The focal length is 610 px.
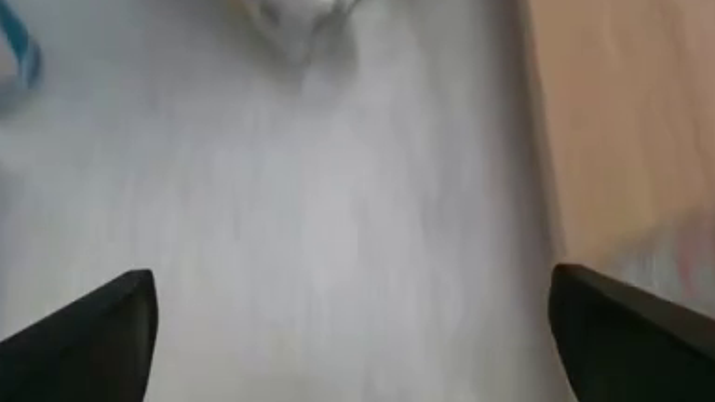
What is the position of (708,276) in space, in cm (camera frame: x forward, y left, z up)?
(17.4, -9.5, -2.1)

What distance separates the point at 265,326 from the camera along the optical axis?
0.270 meters

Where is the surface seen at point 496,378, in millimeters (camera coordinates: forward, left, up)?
(273, -60, -78)

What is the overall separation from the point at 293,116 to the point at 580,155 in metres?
0.134

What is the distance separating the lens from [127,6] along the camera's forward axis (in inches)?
12.44

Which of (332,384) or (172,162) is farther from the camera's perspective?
(172,162)

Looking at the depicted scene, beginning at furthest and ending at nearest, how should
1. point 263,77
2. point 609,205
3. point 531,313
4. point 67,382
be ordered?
point 263,77 → point 531,313 → point 609,205 → point 67,382

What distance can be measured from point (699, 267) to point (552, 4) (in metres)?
0.152

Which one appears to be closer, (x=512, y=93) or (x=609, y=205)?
(x=609, y=205)

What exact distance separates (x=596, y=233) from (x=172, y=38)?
22.5cm

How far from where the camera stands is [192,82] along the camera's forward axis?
12.01 inches

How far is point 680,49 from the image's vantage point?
0.923 feet

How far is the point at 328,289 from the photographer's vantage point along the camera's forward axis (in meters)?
0.278

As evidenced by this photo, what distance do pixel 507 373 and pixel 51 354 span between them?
0.235m

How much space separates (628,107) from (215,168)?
18.7cm

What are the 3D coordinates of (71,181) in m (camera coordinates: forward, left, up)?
(0.282, 0.140, 0.010)

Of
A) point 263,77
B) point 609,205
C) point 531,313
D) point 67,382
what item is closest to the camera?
point 67,382

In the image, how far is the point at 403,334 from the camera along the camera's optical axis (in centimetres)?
27.5

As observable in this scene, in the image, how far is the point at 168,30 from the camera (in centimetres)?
31.4

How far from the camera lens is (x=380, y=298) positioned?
279 millimetres

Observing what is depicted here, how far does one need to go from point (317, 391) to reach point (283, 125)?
0.422 feet

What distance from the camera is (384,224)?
0.291m

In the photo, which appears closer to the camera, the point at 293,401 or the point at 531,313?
the point at 293,401
